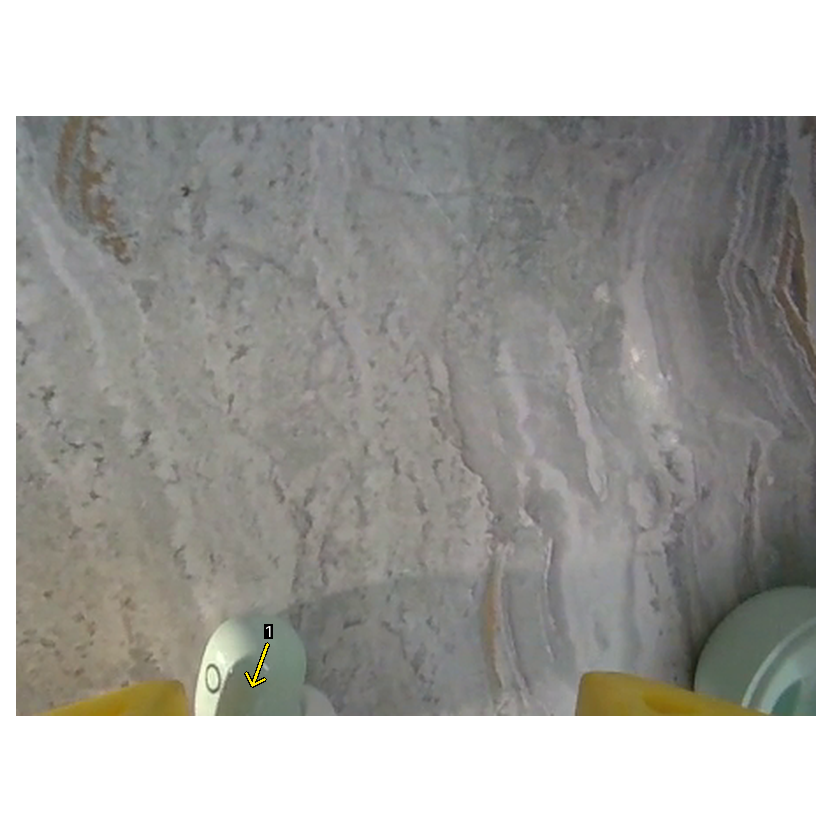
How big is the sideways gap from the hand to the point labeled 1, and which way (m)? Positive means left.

0.019

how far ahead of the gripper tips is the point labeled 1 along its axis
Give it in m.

0.007

